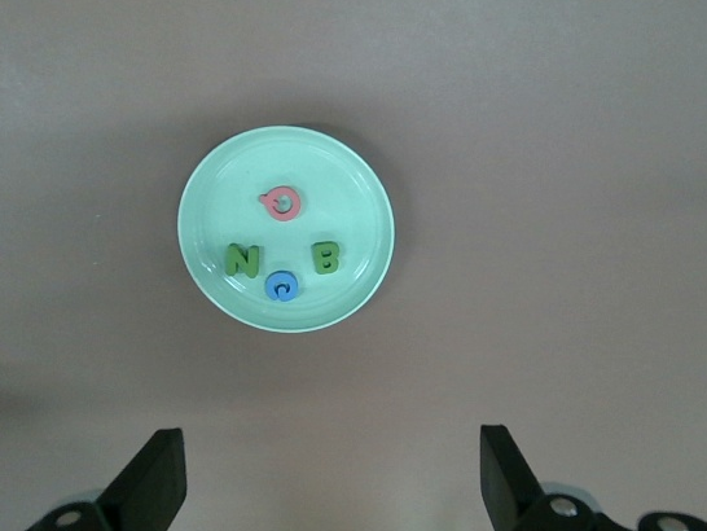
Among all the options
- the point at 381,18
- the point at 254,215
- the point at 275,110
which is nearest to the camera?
the point at 381,18

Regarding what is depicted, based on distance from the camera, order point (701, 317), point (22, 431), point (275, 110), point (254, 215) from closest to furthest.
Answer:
point (275, 110)
point (254, 215)
point (701, 317)
point (22, 431)

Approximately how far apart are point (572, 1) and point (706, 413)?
1.558 feet

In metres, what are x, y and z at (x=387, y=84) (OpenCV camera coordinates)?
(0.031, -0.160, 0.439)

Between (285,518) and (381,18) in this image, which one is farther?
(285,518)

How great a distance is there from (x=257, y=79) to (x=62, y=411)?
0.42 metres

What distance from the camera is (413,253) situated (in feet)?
1.63

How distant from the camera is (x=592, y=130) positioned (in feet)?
1.48

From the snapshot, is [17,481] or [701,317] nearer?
[701,317]

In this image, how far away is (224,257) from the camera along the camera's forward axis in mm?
491

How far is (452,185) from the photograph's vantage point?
472 mm

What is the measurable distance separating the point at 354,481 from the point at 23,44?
55.4 centimetres

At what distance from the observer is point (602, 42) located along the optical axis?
0.42 m

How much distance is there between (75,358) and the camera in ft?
1.77

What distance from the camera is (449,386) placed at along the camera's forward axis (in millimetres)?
551

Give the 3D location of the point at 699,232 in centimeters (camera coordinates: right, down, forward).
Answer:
(34.5, -3.3, 48.6)

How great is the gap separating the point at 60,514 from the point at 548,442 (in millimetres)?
573

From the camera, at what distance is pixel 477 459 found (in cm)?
58.6

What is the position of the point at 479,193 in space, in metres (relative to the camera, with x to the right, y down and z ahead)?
(0.121, -0.069, 0.474)

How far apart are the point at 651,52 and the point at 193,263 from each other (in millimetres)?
456

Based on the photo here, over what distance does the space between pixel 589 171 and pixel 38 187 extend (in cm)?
52.1

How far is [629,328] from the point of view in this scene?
52.5 cm
